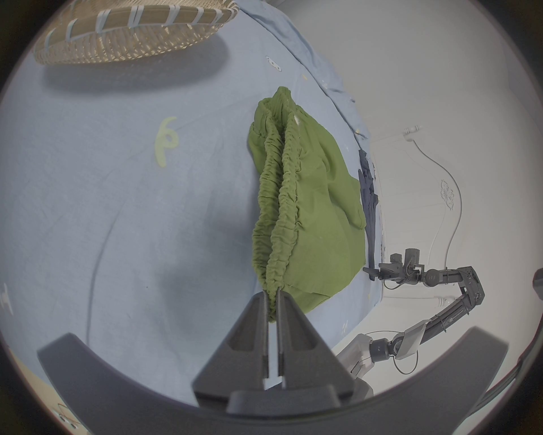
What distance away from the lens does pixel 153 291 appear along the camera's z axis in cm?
8.6

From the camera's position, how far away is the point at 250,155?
172 mm

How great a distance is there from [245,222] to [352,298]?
422 mm

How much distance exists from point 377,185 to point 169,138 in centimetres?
136.5

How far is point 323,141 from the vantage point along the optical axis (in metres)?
0.226

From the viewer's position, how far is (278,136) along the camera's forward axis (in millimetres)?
148

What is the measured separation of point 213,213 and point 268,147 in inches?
3.45

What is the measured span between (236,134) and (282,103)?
2.66 inches

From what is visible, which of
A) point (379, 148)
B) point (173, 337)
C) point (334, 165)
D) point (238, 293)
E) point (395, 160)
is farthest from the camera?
point (379, 148)

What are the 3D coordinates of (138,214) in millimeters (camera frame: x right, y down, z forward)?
(-100, -2, 87)

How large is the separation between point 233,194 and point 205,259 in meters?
0.071

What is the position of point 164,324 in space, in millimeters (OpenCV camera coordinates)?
(-85, 85, 84)

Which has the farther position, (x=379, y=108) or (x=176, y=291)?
(x=379, y=108)

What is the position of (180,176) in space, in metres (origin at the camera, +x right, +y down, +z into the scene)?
(-0.079, -0.036, 0.114)

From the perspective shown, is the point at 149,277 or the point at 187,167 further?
the point at 187,167

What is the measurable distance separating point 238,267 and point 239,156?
12.3 centimetres

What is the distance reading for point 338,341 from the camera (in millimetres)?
293

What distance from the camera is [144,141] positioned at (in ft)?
0.297

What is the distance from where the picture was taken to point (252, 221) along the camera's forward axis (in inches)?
6.40

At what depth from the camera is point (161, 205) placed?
10.1 cm

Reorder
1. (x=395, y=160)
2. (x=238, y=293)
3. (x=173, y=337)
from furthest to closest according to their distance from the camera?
(x=395, y=160)
(x=238, y=293)
(x=173, y=337)

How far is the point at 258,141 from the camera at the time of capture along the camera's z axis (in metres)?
0.162

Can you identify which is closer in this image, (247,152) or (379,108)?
(247,152)
